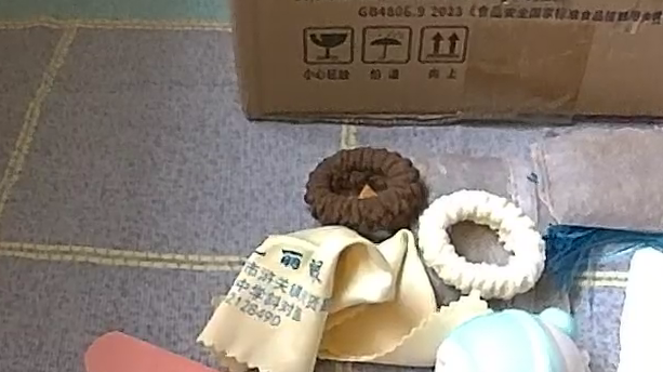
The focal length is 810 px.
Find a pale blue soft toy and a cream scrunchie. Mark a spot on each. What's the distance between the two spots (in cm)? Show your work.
Pale blue soft toy: pixel (496, 358), depth: about 23.3 cm
Cream scrunchie: pixel (466, 207), depth: about 29.2 cm
Gap in the image plane: about 4.5 cm
Depth gap = 29.2 - 23.3 = 5.9 cm
Total distance = sqrt(gap in the image plane^2 + depth gap^2) = sqrt(4.5^2 + 5.9^2) = 7.4 cm
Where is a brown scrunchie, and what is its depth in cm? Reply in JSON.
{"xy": [370, 191], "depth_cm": 32.3}
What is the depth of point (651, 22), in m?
0.315
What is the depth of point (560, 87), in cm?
34.5
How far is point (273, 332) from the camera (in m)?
0.269
